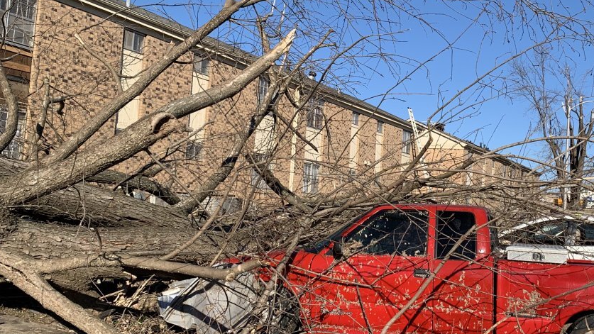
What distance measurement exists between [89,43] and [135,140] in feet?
40.9

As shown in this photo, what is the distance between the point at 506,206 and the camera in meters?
5.81

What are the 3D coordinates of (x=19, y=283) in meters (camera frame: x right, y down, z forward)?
(-2.41, 1.02, 5.99)

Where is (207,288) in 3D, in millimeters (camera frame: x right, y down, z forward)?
(-808, 1114, 6101)

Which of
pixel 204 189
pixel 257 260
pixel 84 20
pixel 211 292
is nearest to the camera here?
pixel 257 260

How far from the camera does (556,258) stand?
6.62 m

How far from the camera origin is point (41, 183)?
629 cm

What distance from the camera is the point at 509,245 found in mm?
6028

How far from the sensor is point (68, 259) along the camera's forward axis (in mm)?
5905

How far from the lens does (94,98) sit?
16.6 m

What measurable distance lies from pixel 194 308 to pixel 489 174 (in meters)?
2.99

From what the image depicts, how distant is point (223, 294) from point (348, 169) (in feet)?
5.41

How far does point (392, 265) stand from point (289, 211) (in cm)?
108

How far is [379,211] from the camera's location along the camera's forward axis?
6.05 m

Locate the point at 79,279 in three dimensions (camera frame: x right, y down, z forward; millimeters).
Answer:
(-2211, 1153, 6954)

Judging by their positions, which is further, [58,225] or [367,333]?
[58,225]

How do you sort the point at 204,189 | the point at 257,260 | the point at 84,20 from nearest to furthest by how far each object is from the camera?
the point at 257,260, the point at 204,189, the point at 84,20

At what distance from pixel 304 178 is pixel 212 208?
6.70 ft

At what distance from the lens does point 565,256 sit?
6902 millimetres

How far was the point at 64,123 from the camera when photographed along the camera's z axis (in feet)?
31.1

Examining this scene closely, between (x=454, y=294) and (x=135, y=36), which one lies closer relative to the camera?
(x=454, y=294)

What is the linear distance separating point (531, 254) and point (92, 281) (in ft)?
14.8

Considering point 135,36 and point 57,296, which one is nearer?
point 57,296
